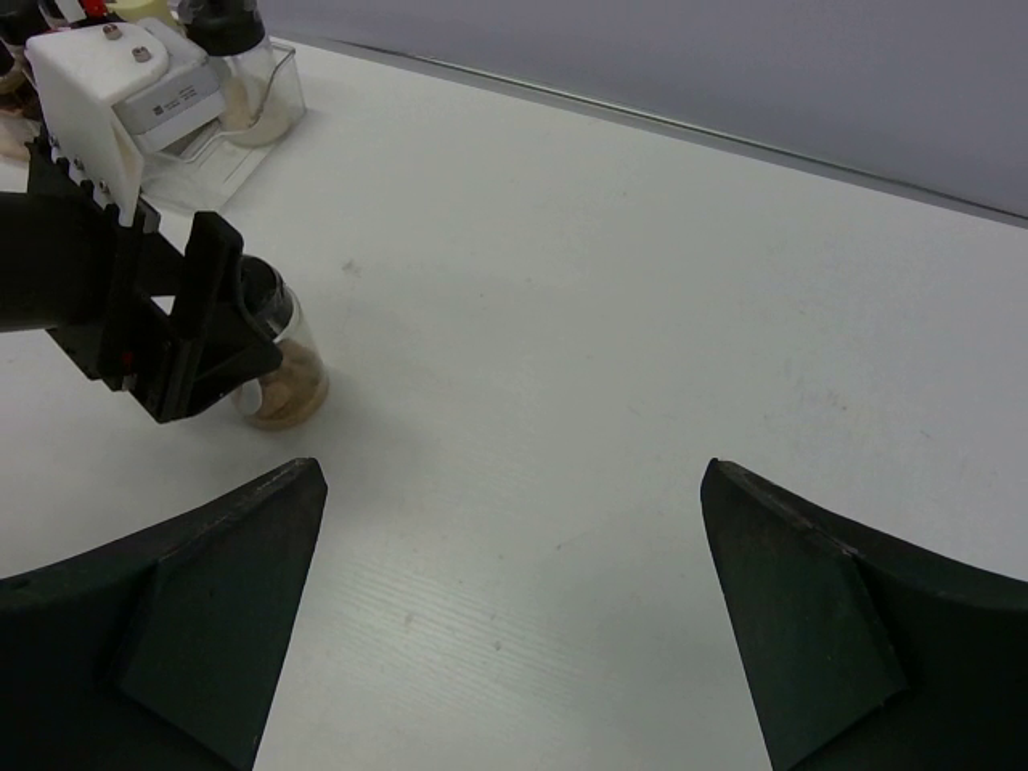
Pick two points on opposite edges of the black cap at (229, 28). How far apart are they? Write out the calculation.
Actual size ≈ 5.8 cm
Edges: (185, 28), (264, 28)
Size in pixels = 264 − 185 = 79 px
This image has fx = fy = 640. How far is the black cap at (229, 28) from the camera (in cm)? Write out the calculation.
Depth = focal length × actual size / size in pixels = 640 × 5.8 / 79 = 47.0 cm
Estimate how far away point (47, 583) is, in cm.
7.4
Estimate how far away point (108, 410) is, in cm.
43.1
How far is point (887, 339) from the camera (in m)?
0.469
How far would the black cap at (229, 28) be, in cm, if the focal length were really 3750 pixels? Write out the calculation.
Depth = focal length × actual size / size in pixels = 3750 × 5.8 / 79 = 275.3 cm
